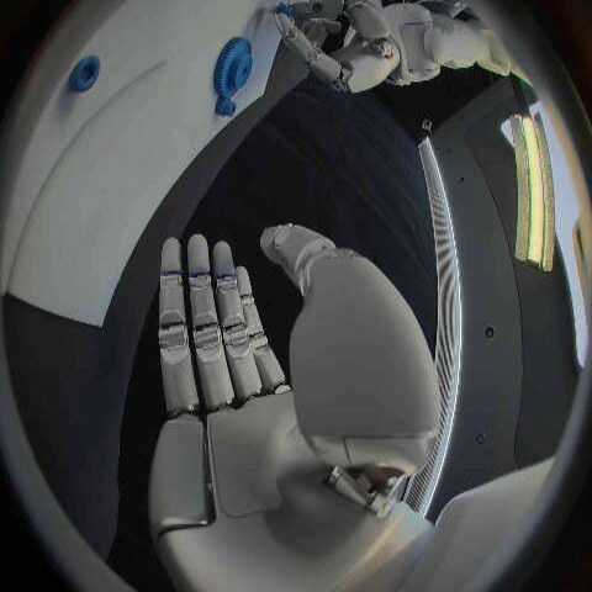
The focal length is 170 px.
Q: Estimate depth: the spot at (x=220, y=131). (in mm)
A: 173
